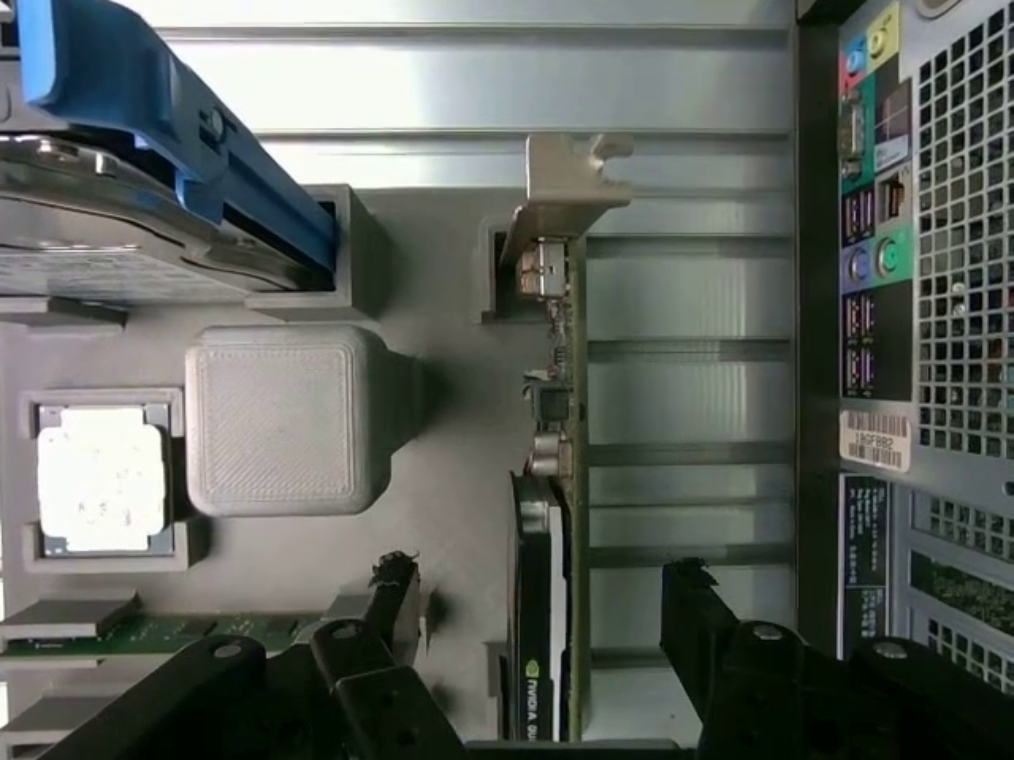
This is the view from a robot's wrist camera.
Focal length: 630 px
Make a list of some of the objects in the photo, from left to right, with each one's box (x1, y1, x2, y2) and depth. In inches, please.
- hard drive: [0, 135, 331, 306], 4.2 in
- gray plastic box: [185, 325, 417, 516], 3.6 in

